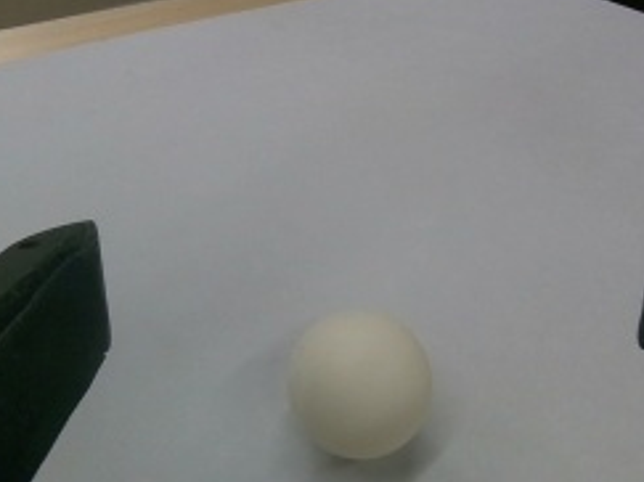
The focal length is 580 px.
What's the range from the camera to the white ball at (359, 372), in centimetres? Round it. Around 15 centimetres.
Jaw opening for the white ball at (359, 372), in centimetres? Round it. About 4 centimetres.
